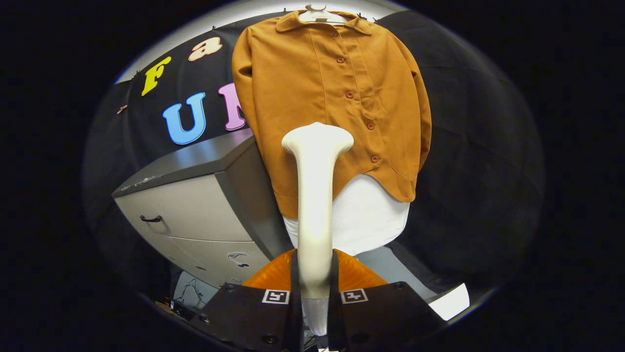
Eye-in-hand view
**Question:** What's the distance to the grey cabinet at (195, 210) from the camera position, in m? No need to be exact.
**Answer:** 0.21 m

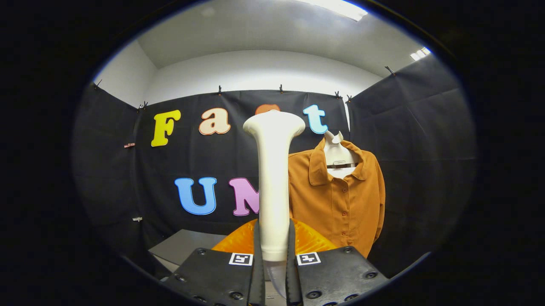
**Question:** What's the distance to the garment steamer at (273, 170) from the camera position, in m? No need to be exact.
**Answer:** 0.13 m

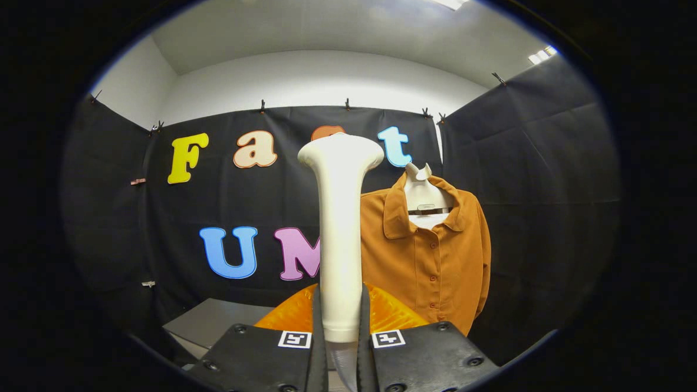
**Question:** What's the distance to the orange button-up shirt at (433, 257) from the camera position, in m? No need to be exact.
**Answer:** 0.41 m

